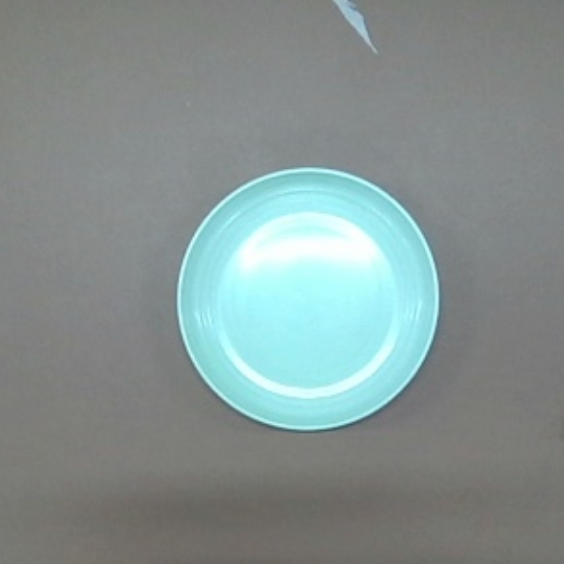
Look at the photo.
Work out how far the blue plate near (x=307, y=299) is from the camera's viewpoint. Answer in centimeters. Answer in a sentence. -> In camera coordinates, the blue plate near (x=307, y=299) has a depth of 58.1 centimeters.
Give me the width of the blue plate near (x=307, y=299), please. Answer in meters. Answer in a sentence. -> The breadth of the blue plate near (x=307, y=299) is about 0.196 meters.
